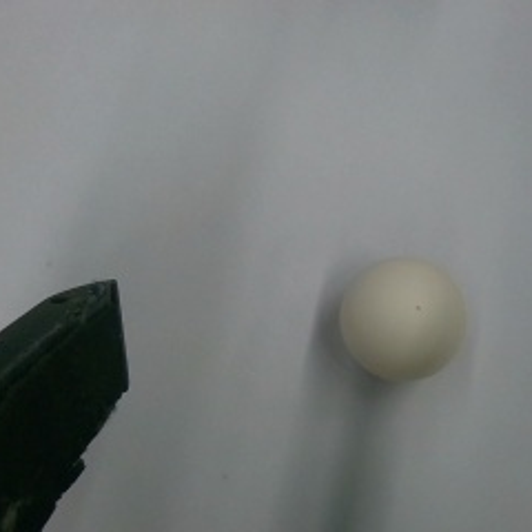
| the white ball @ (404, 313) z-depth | 13.6 cm |
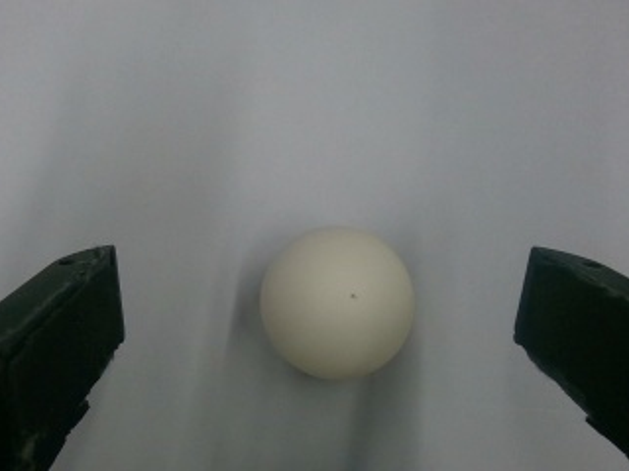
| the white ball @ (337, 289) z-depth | 9.3 cm |
